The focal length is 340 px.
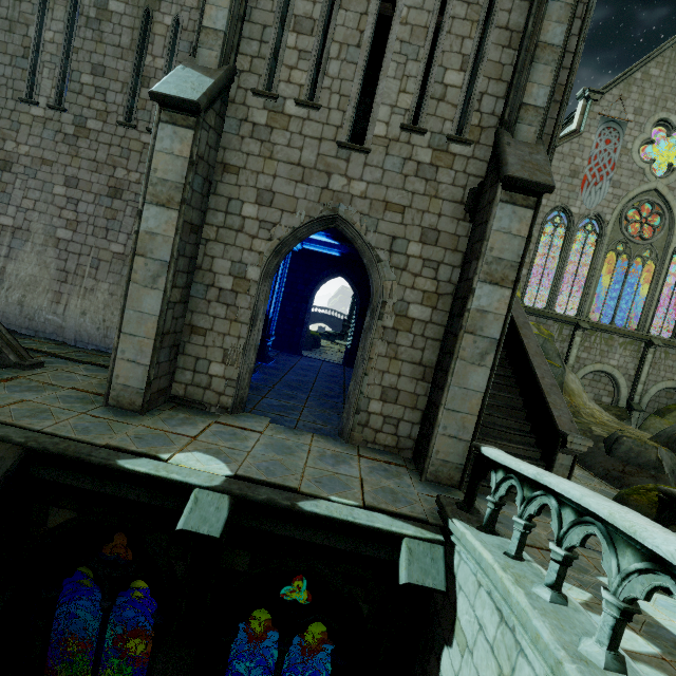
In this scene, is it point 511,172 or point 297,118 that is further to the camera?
point 297,118

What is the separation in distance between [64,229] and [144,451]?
360 inches

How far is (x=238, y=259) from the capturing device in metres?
7.64

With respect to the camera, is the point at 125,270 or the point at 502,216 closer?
the point at 502,216

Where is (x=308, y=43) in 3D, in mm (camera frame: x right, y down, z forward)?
(-624, -6323, 7266)

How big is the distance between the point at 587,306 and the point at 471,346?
2152cm

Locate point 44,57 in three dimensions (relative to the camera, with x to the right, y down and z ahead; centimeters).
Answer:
(-924, -884, 1066)

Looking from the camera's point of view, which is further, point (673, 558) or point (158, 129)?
point (158, 129)

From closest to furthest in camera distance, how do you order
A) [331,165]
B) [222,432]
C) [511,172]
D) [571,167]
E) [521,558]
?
[521,558], [511,172], [222,432], [331,165], [571,167]

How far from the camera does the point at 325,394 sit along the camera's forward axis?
11.8 meters

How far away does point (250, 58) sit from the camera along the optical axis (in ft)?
24.0

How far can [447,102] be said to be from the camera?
7301mm

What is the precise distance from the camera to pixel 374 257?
755 centimetres

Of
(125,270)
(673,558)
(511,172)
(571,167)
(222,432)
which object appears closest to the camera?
(673,558)

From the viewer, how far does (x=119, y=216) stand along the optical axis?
35.0ft

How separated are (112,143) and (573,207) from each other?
2556 cm

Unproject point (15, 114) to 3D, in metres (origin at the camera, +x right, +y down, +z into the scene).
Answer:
(-10.28, -7.12, 10.77)

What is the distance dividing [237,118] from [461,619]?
9.81 meters

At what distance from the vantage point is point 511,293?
21.5 feet

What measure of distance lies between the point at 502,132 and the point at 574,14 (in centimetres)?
269

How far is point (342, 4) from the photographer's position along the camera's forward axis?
718cm

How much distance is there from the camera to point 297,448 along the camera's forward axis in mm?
7027

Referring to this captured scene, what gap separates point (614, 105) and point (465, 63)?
22.8 metres
